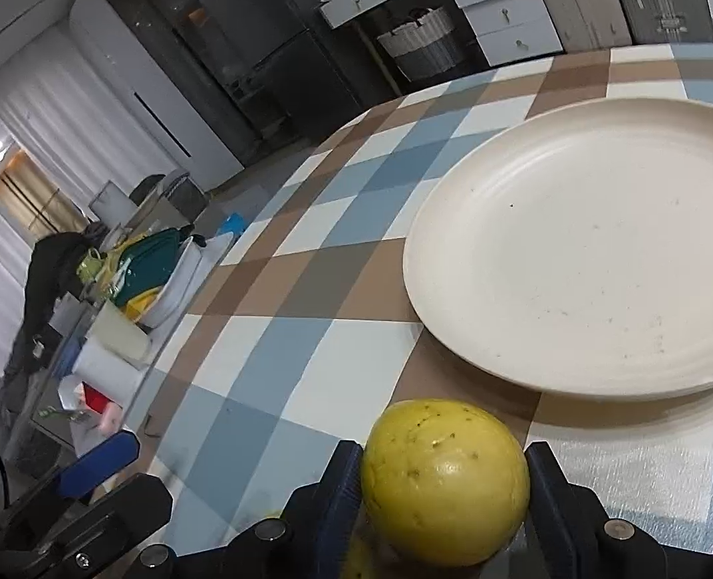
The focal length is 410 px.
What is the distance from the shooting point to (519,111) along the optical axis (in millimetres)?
305

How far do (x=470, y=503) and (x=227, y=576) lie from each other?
60 mm

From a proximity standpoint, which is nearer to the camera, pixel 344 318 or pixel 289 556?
pixel 289 556

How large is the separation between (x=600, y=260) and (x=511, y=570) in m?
0.133

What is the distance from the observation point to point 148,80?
2.683 meters

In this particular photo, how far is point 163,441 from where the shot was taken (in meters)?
0.282

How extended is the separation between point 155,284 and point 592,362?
0.820 m

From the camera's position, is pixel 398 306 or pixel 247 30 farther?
pixel 247 30

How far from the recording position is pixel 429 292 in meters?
0.183

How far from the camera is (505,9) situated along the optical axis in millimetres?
1351

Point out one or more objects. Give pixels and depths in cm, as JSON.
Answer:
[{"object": "round yellow-green fruit", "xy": [443, 480], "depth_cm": 9.0}, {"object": "cream round plate", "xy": [620, 244], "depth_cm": 15.5}]

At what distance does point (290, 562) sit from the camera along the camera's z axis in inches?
2.72

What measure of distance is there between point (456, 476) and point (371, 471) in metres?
0.025

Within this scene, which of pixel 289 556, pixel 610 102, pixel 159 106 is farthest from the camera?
pixel 159 106

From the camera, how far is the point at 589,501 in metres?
0.073

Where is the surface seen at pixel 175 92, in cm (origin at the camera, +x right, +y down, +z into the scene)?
(-147.3, -155.9, 270.3)

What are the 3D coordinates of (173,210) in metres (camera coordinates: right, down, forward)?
(-0.675, -0.303, 1.375)

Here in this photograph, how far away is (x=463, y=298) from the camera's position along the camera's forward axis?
0.183 meters
